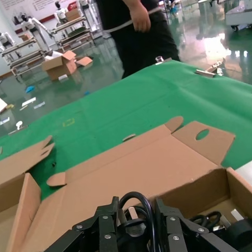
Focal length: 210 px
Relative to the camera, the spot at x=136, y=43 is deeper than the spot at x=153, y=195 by 902mm.
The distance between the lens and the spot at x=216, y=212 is 232mm.
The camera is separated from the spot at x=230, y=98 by 453mm.
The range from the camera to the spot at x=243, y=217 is 231mm.
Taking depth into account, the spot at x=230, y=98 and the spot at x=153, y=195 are 317mm apart.
